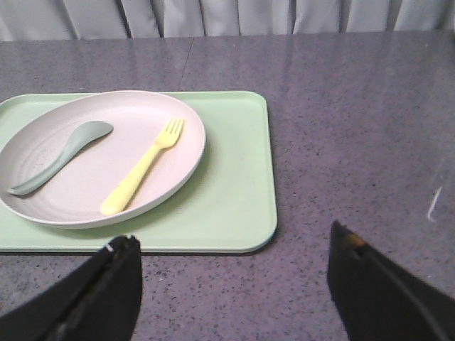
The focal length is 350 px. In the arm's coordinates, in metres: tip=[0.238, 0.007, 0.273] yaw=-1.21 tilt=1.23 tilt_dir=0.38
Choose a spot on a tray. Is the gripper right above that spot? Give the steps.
Tray: pixel (223, 211)
Going straight down, the gripper lands: below the picture
Error right in the picture ≈ -0.017 m
Error up in the picture ≈ 0.167 m
Picture right, in the arm's axes = (cos(yaw), sin(yaw)) = (cos(-1.21), sin(-1.21)) = (0.353, -0.936)
Picture up, in the arm's axes = (-sin(yaw), cos(yaw)) = (0.936, 0.353)
Move = error right * picture right + error up * picture up = -0.017 * (0.353, -0.936) + 0.167 * (0.936, 0.353) = (0.150, 0.075) m
New position = tip + move = (0.238, 0.007) + (0.150, 0.075) = (0.388, 0.082) m
Distance to move = sqrt(0.150^2 + 0.075^2) = 0.168 m
Lined up (within 0.02 m)? 0.168 >= 0.02, so no
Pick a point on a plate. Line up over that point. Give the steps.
Plate: pixel (68, 202)
Going straight down, the gripper lands: below the picture
Error right in the picture ≈ -0.177 m
Error up in the picture ≈ 0.185 m
Picture right, in the arm's axes = (cos(yaw), sin(yaw)) = (cos(-1.21), sin(-1.21)) = (0.353, -0.936)
Picture up, in the arm's axes = (-sin(yaw), cos(yaw)) = (0.936, 0.353)
Move = error right * picture right + error up * picture up = -0.177 * (0.353, -0.936) + 0.185 * (0.936, 0.353) = (0.111, 0.231) m
New position = tip + move = (0.238, 0.007) + (0.111, 0.231) = (0.349, 0.238) m
Distance to move = sqrt(0.111^2 + 0.231^2) = 0.256 m
Lined up before the move (within 0.02 m)? 0.256 >= 0.02, so no
